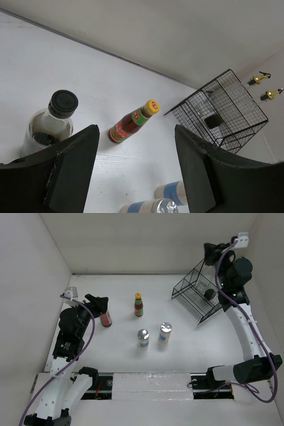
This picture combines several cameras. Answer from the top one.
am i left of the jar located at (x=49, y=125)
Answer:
no
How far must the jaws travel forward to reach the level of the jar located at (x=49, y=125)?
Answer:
0.049 m
